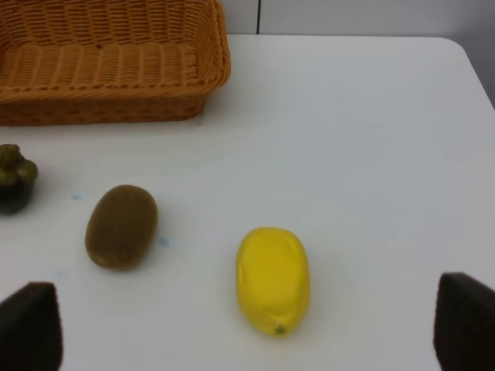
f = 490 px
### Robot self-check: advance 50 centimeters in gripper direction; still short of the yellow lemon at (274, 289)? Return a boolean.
false

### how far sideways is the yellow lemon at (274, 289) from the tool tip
The side offset from the fingertips to the yellow lemon at (274, 289) works out to 2.7 centimeters to the right.

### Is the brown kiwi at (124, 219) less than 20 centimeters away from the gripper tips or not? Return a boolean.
false

